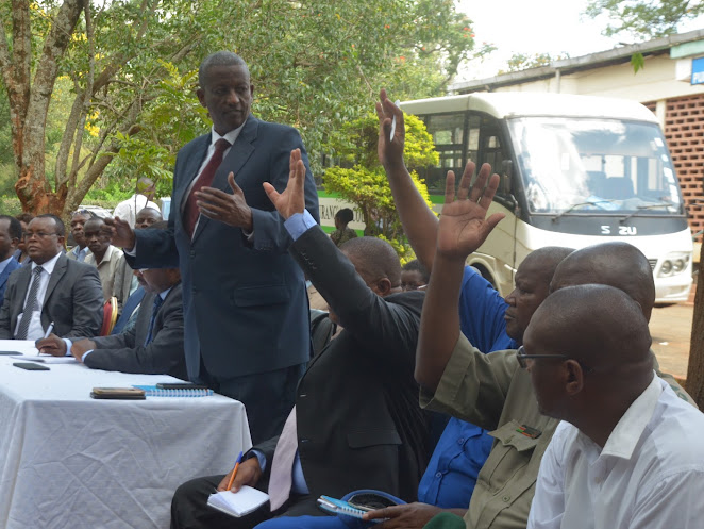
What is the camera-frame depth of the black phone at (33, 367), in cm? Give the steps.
Edges: (13, 366), (46, 366)
True size across the view ≈ 15.1 cm
Size in pixels = 46 − 13 = 33 px
Focal length ≈ 940 px
Distance = focal length × true size ÷ size in pixels = 940 × 15.1 ÷ 33 = 430.1 cm
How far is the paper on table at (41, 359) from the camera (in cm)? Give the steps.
Edges: (12, 358), (75, 361)
True size across the view ≈ 32.0 cm
Size in pixels = √((75 − 12)² + (361 − 358)²) = 63 px
Distance = focal length × true size ÷ size in pixels = 940 × 32.0 ÷ 63 = 477.5 cm
